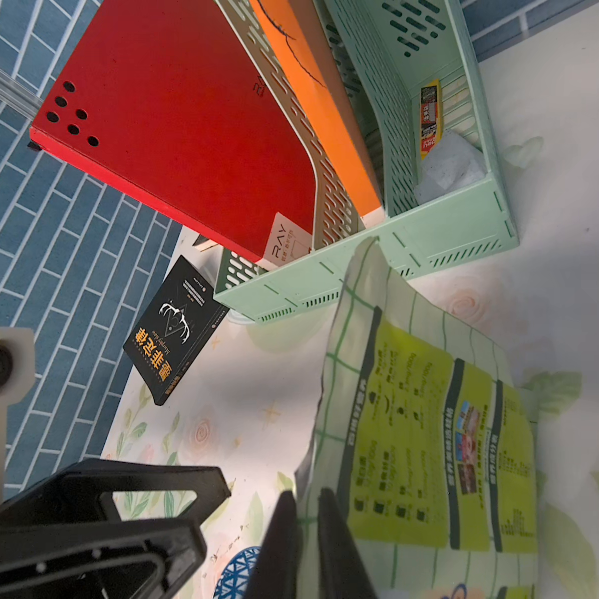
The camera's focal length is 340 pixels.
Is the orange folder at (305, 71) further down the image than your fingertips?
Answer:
no
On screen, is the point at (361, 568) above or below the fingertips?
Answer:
below
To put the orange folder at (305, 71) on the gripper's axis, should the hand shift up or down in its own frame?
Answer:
up
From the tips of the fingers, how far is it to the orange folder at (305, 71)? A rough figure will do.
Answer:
21 centimeters
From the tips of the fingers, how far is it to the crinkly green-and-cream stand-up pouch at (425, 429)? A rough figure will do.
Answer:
7 centimeters
